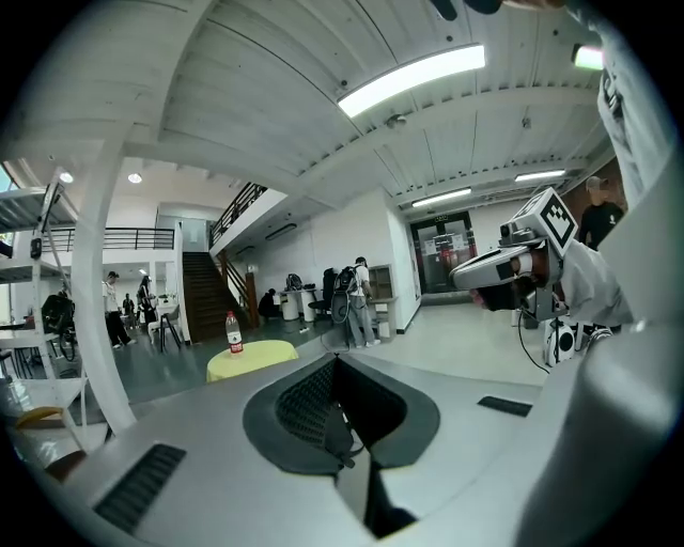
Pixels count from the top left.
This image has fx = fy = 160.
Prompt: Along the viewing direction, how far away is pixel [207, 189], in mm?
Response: Pixel [207, 189] appears at a camera distance of 5096 mm.

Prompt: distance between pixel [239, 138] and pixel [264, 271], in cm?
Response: From pixel [239, 138] to pixel [264, 271] it is 419.9 cm.

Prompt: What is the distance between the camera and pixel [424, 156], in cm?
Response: Pixel [424, 156] has a depth from the camera of 205.2 cm.

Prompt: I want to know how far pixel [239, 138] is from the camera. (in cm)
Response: In this image, the depth of pixel [239, 138] is roughly 133.0 cm.

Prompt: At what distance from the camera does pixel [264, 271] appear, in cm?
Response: In this image, the depth of pixel [264, 271] is roughly 502.4 cm.

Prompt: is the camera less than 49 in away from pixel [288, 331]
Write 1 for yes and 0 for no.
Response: 0

